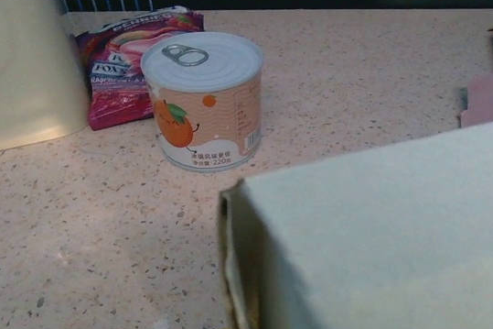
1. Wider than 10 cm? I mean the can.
Nope.
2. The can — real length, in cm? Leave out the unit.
9.5
